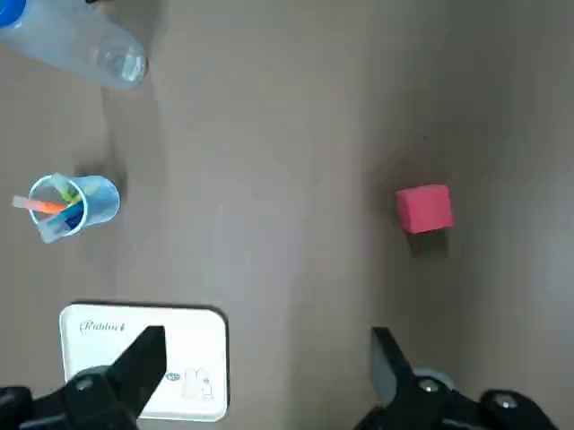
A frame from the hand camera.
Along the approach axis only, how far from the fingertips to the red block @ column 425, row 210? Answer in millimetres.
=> 366 millimetres
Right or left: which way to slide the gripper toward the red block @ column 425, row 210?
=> right
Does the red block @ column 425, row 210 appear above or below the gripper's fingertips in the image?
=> above
